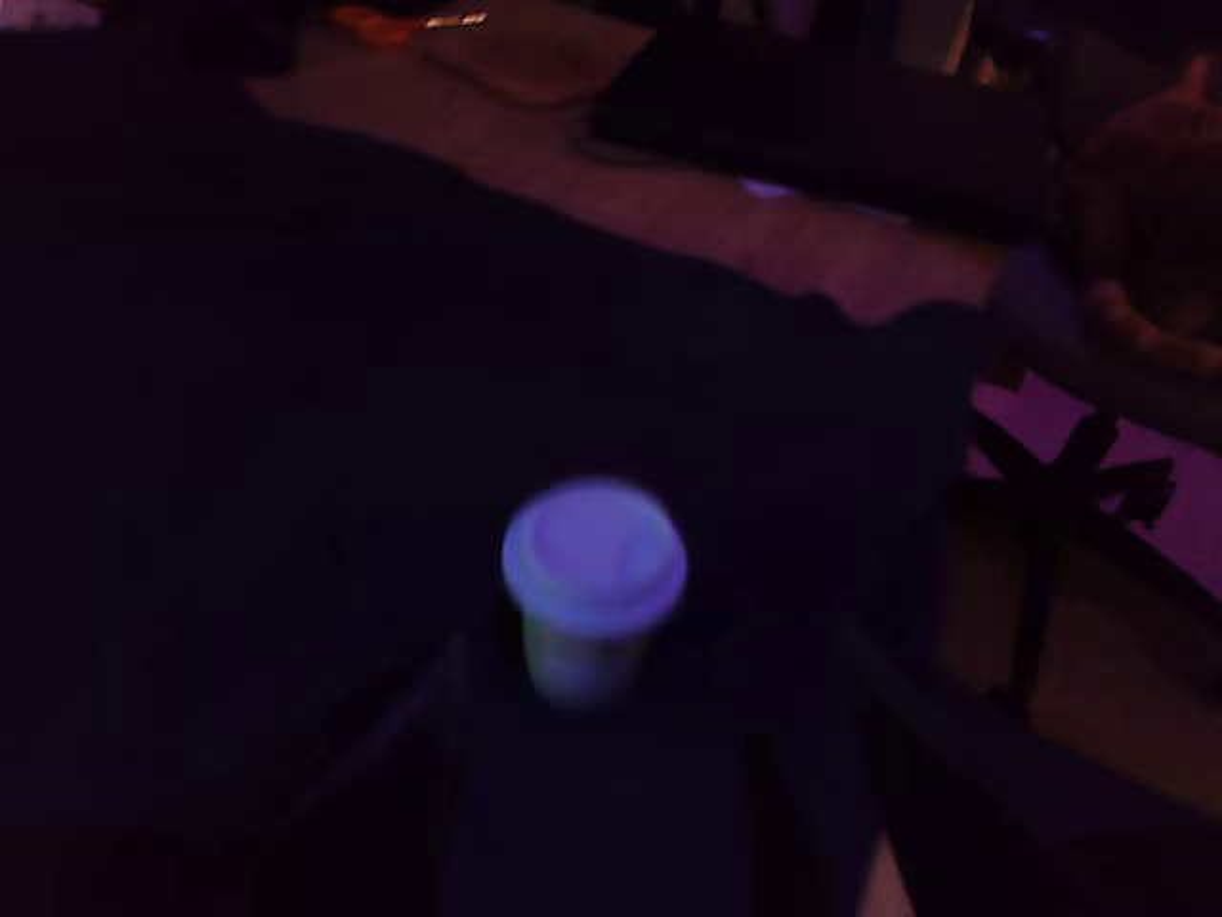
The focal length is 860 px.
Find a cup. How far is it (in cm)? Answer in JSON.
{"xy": [592, 553], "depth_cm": 16.4}
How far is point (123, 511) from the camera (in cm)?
21.1
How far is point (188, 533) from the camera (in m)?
0.208
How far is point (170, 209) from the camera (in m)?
0.310
